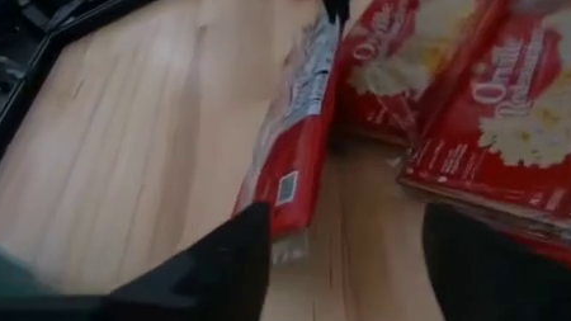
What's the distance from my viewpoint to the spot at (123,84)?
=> 42.9 centimetres
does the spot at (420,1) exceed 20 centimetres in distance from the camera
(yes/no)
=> yes
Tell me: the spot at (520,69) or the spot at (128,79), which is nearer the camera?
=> the spot at (520,69)
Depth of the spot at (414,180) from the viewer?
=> 19.6 centimetres
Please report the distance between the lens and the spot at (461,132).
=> 19.3 centimetres
